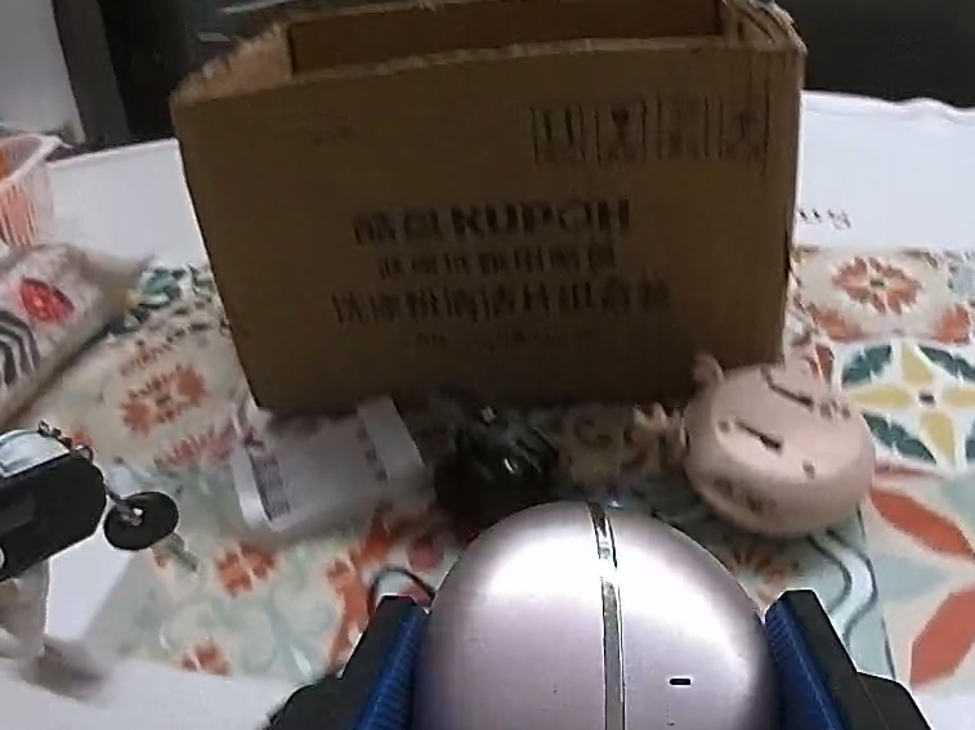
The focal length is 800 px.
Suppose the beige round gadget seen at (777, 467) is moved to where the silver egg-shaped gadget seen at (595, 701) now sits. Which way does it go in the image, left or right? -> left
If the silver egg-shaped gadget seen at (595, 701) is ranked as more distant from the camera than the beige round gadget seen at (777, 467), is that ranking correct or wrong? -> wrong
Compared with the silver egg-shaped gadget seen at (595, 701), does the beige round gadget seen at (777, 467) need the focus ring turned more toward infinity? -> yes
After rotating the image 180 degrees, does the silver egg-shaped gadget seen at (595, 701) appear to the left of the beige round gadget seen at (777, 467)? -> no
